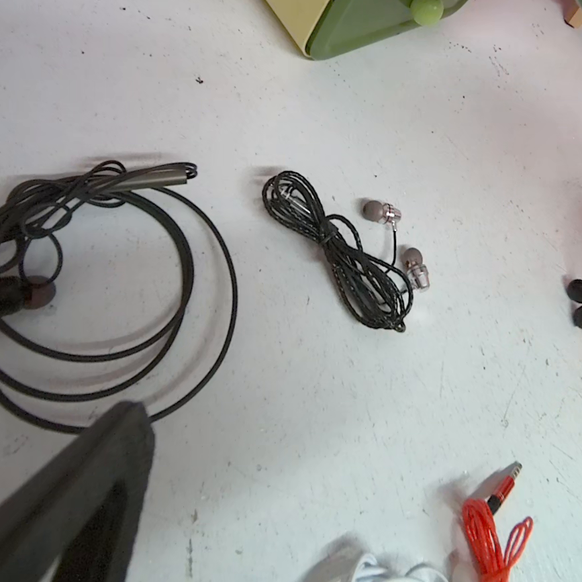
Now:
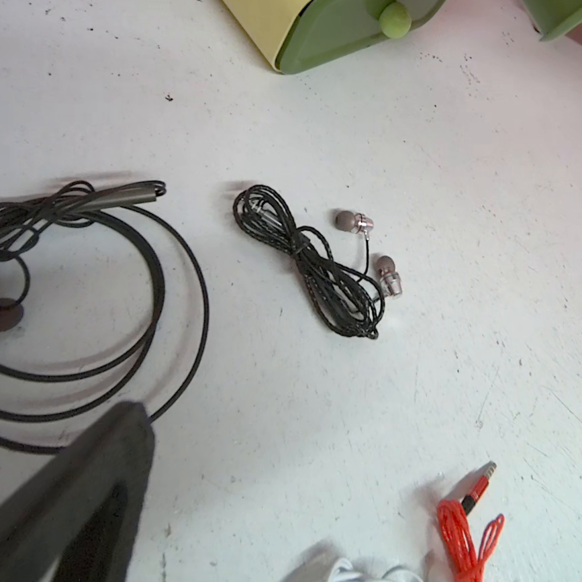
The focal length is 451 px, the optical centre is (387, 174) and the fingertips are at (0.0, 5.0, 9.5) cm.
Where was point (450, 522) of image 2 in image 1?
[476, 521]
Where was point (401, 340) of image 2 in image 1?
[427, 334]
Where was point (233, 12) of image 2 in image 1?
out of view
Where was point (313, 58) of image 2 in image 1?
[343, 43]
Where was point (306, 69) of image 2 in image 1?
[336, 55]
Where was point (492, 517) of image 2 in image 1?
[519, 519]
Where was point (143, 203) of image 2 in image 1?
[174, 185]
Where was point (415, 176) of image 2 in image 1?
[443, 167]
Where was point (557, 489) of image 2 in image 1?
out of view
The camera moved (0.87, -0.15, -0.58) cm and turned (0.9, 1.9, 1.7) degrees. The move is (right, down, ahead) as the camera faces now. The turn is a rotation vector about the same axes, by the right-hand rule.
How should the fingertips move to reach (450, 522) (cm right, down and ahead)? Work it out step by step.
Same point in image 1: (476, 521)
Lens distortion: small
Without the rotation = (476, 521) rotated by (-0.9, -1.9, -1.7) degrees = (472, 528)
Parallax in x = 472 − 450 = 22 px
Pixels from centre = 472 − 387 = 85 px
Depth = (focal length × move right − pixels from centre × move ahead) / parallax = (451 × 0.87 − 85 × (-0.58)) / 22 = (392.37 − (-49.3)) / 22 = 441.67 / 22 = 20.1 cm
Right of the camera ≈ 2.8 cm
Down from the camera ≈ 14.6 cm
Offset = (right, down, depth) − fingertips = (2.8, 14.6, 20.1) − (0.0, 5.0, 9.5) = (2.8, 9.6, 10.6) cm
Between the fingers? no
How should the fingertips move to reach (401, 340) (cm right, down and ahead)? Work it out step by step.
Same point in image 1: (427, 334)
Lens distortion: small
Without the rotation = (427, 334) rotated by (-0.9, -1.9, -1.7) degrees = (417, 341)
Parallax in x = 417 − 401 = 16 px
Pixels from centre = 417 − 387 = 30 px
Depth = (focal length × move right − pixels from centre × move ahead) / parallax = (451 × 0.87 − 30 × (-0.58)) / 16 = (392.37 − (-17.4)) / 16 = 409.77 / 16 = 25.6 cm
Right of the camera ≈ 0.8 cm
Down from the camera ≈ 8.8 cm
Offset = (right, down, depth) − fingertips = (0.8, 8.8, 25.6) − (0.0, 5.0, 9.5) = (0.8, 3.8, 16.1) cm
Between the fingers? no
